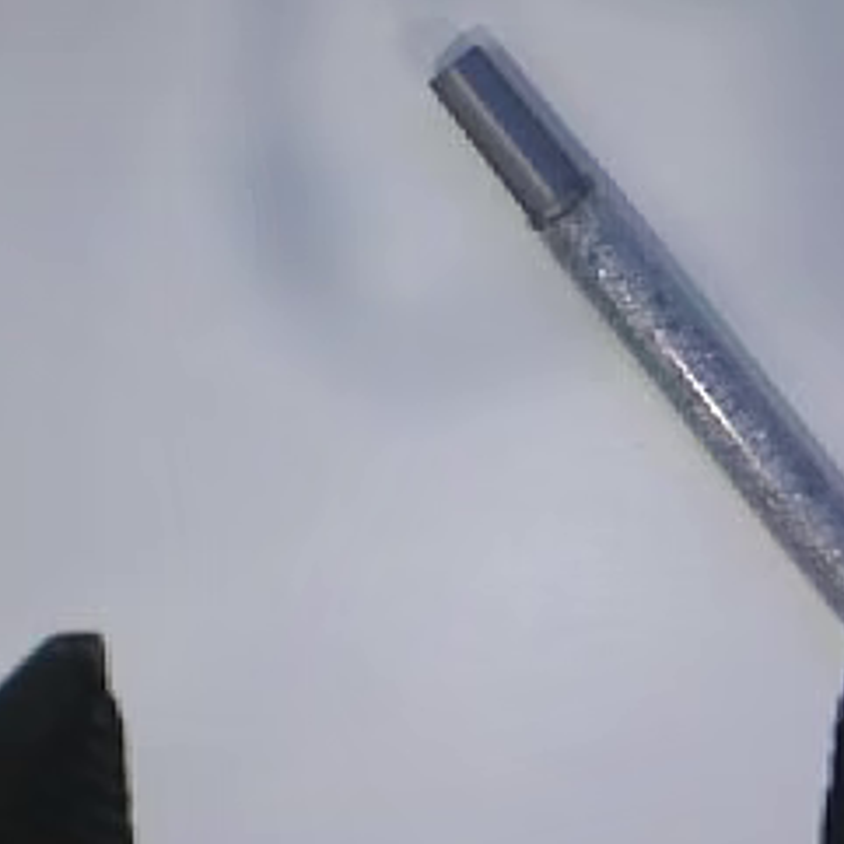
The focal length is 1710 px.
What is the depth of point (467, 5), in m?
0.304
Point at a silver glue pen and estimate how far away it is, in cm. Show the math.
Location: (597, 232)
Opposite edges: (638, 363), (709, 307)
Size in the image = √((709 - 638)² + (363 - 307)²) = 90 px
Actual size ≈ 1.7 cm
Distance = focal length × actual size / size in the image = 1710 × 1.7 / 90 = 32.3 cm
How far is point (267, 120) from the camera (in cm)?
31.1
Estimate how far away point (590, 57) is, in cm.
30.4
